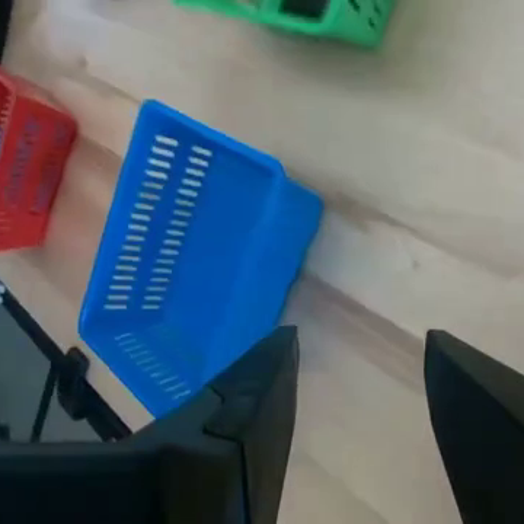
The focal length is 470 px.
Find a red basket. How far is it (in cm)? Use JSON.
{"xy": [9, 131], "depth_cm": 35.3}
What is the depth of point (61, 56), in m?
0.415
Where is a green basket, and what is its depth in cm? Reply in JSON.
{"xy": [350, 21], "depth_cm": 20.6}
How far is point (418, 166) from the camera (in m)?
0.230
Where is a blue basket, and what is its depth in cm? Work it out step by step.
Position in the image: (213, 220)
Opposite edges: (103, 236), (279, 311)
Apparent span = √((279 − 103)² + (311 − 236)²) = 191 px
Physical span ≈ 11.5 cm
Depth = focal length × physical span / apparent span = 470 × 11.5 / 191 = 28.3 cm
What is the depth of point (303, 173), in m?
0.268
